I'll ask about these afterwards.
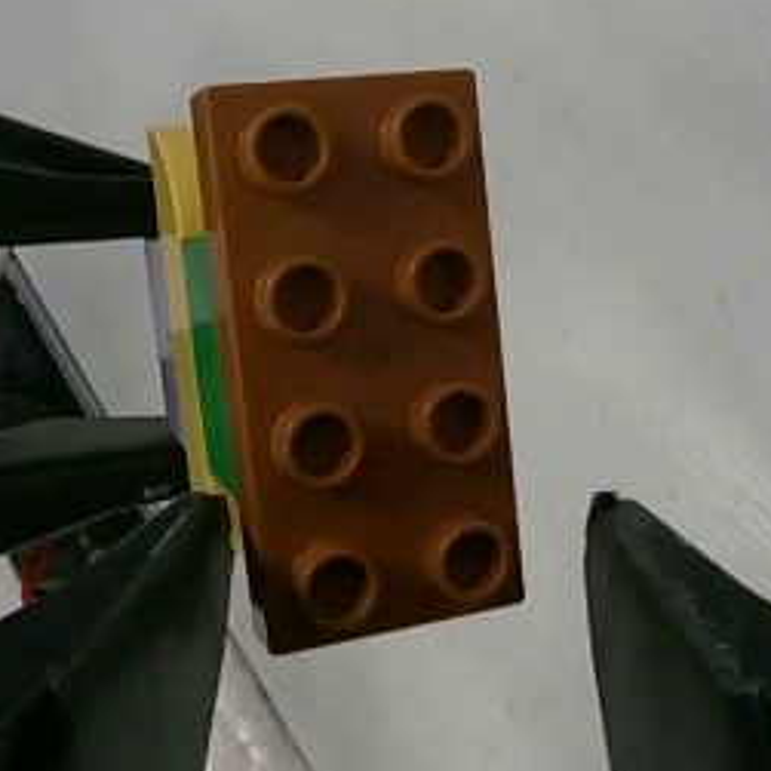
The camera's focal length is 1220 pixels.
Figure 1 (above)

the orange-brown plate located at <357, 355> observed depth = 134 millimetres
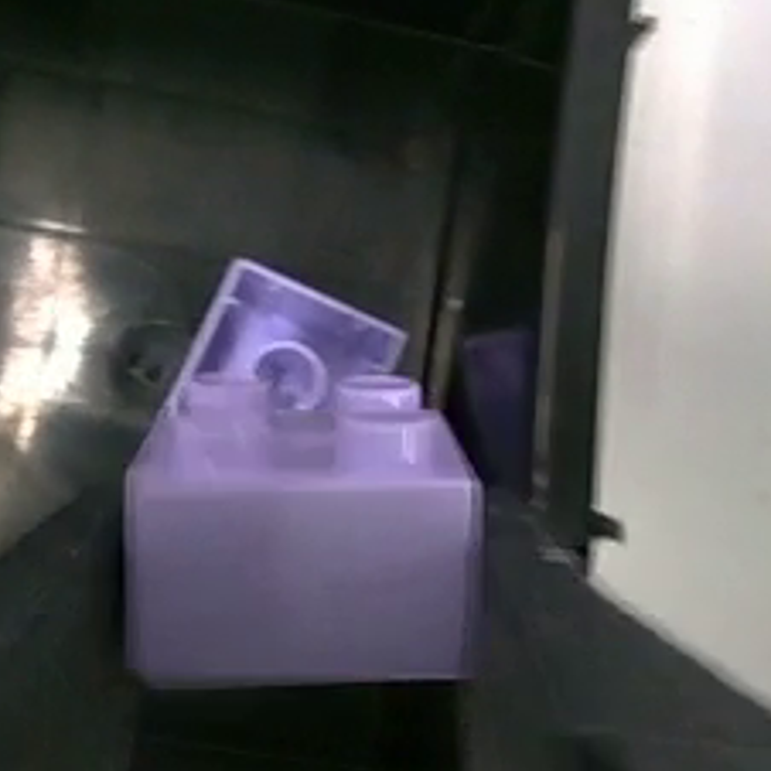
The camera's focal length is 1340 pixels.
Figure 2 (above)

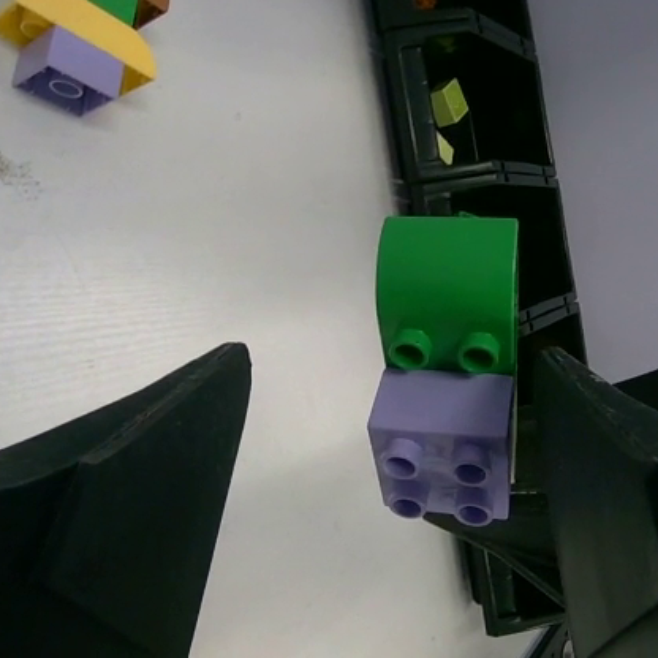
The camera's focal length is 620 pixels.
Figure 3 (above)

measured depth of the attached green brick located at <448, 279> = 136 millimetres
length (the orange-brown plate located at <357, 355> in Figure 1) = 61 millimetres
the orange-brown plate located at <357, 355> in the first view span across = 31 millimetres
